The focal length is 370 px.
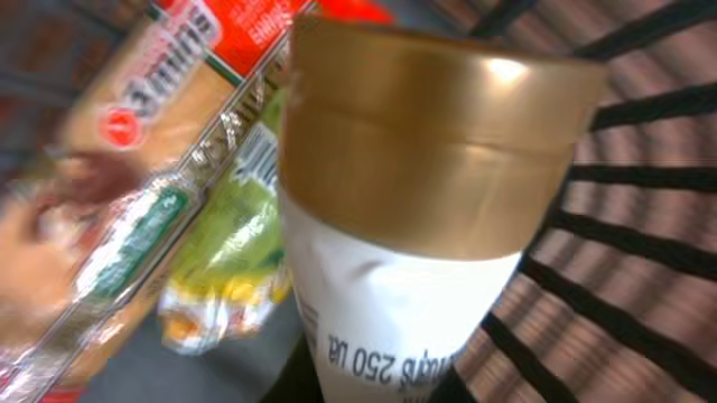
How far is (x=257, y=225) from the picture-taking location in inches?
5.97

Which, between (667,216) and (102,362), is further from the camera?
(102,362)

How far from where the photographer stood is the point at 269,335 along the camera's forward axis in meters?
0.215

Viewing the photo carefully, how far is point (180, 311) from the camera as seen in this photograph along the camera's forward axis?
167 millimetres

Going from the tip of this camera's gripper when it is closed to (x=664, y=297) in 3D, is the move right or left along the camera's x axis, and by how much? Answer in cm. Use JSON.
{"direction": "right", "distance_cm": 10.6}

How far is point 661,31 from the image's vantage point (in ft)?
0.350

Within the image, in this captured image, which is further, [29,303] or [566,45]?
[29,303]

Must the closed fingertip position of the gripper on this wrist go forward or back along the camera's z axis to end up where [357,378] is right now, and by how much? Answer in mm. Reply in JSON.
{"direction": "back", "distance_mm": 33}

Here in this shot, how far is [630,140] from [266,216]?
0.152 metres

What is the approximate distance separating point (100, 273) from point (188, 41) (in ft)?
0.378

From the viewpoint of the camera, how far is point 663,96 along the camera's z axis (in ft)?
0.406

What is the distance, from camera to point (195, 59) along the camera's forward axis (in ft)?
0.527

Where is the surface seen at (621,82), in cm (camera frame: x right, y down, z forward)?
(9.7, -4.5, 13.4)

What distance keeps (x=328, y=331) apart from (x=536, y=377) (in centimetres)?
12.5

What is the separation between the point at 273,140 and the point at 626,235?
0.148 meters

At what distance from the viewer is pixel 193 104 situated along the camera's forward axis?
0.164m

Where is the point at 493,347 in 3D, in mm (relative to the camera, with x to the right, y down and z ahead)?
(65, 71, 176)

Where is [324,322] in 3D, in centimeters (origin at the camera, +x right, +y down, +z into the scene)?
(-0.6, 2.1, 6.3)

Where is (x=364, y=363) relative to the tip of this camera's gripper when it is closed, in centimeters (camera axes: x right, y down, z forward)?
(0.2, -0.7, -3.4)

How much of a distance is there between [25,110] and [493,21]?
20.5cm

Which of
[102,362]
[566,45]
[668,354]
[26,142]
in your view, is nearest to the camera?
[668,354]

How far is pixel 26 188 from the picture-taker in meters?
0.165

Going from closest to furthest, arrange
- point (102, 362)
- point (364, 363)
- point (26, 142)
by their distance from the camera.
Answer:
point (364, 363), point (26, 142), point (102, 362)

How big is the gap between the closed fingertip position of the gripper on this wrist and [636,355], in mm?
99

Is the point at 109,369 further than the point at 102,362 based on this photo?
Yes

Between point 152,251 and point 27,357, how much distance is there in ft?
0.256

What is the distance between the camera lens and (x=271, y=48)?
0.167 metres
